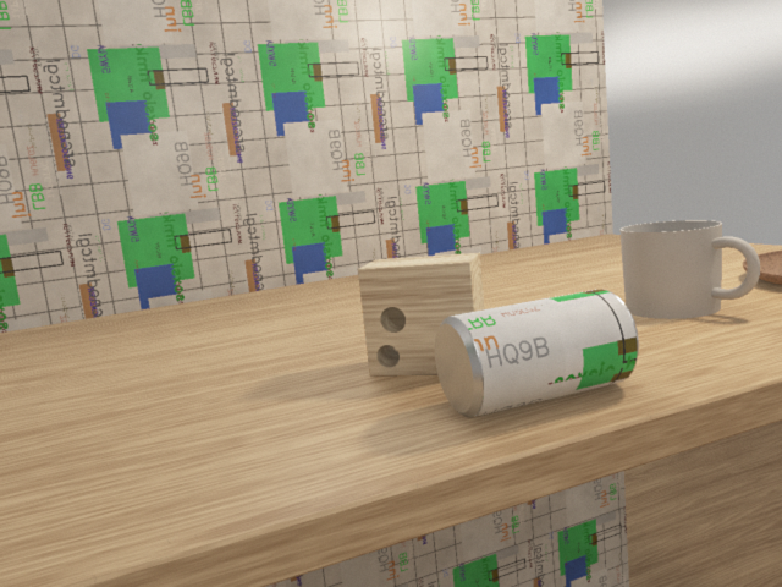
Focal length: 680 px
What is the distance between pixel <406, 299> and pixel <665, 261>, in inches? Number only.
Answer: 10.1
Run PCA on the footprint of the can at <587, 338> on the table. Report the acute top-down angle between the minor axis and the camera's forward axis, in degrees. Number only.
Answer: 20
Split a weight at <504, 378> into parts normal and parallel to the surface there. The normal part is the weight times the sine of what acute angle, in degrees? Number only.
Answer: 4
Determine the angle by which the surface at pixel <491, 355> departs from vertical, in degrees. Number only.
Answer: 23
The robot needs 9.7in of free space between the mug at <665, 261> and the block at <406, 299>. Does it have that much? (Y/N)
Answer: N
